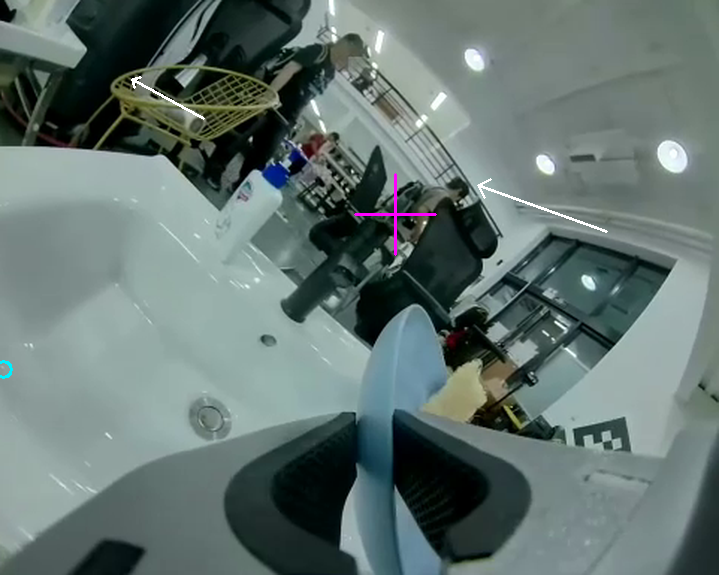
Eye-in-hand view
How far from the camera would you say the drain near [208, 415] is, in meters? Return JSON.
{"result_m": 0.23}
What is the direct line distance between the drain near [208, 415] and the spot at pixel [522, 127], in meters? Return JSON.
{"result_m": 6.62}
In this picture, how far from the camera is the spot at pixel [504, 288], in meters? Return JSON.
{"result_m": 4.86}
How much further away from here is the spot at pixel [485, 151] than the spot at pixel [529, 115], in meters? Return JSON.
{"result_m": 1.39}
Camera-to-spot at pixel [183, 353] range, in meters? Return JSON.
{"result_m": 0.24}
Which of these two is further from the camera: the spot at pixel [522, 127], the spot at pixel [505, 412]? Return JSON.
{"result": "spot at pixel [522, 127]"}
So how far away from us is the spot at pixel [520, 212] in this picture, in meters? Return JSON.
{"result_m": 5.38}
